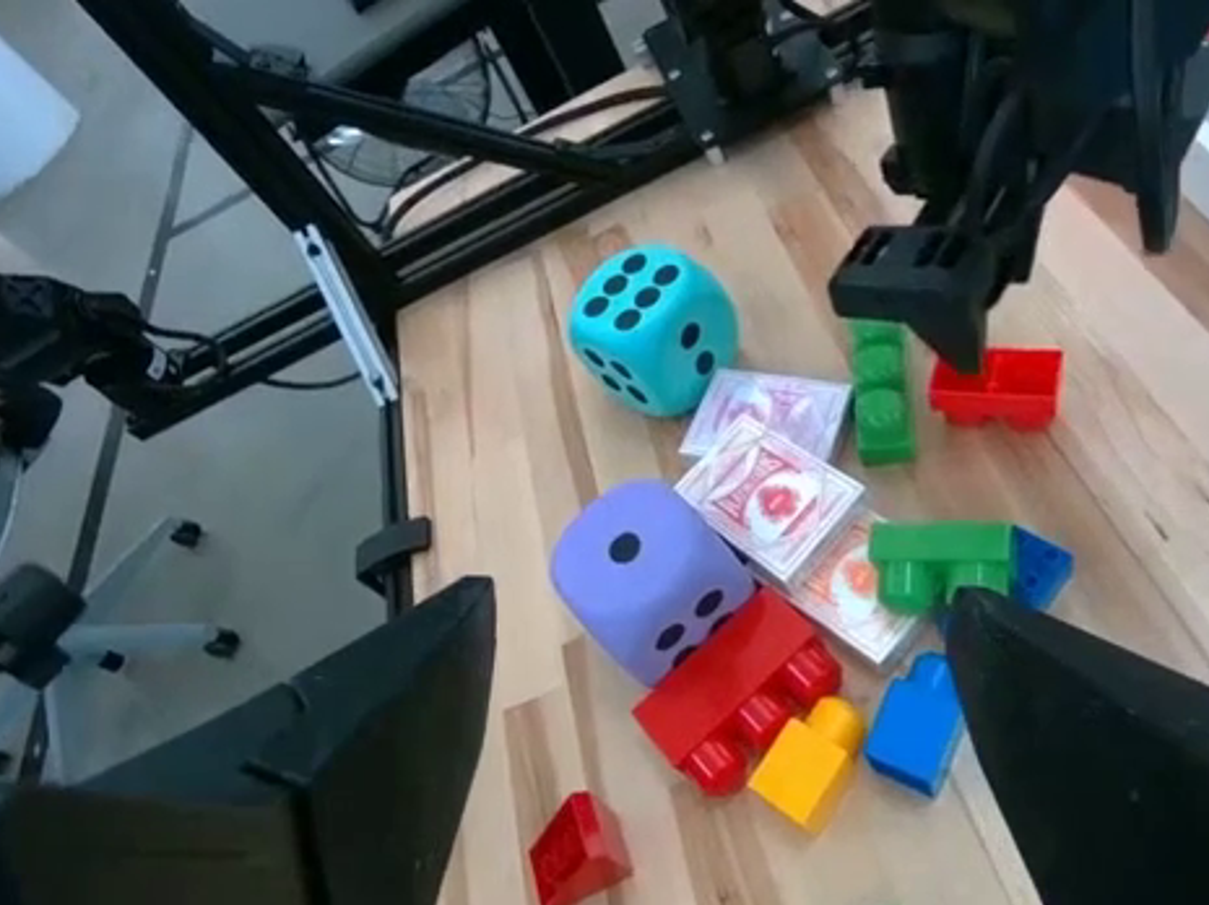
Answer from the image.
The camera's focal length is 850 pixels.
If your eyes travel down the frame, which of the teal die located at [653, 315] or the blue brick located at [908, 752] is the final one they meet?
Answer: The blue brick.
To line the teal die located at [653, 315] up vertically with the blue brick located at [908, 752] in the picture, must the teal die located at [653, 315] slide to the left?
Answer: No.
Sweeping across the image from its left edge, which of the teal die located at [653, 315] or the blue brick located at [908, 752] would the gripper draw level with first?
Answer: The teal die.
